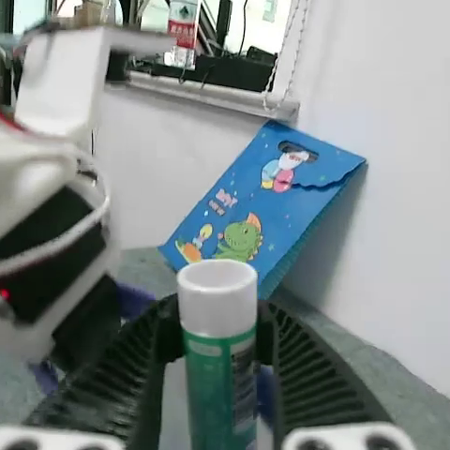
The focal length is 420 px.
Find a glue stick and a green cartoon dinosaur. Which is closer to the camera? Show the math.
Glue stick: pixel (213, 377), depth ~ 11.1 cm
Green cartoon dinosaur: pixel (242, 243), depth ~ 54.3 cm
Depths: 11.1 < 54.3
Closer: glue stick
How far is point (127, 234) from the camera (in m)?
0.98
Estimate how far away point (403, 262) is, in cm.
48.6
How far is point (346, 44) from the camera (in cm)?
53.4
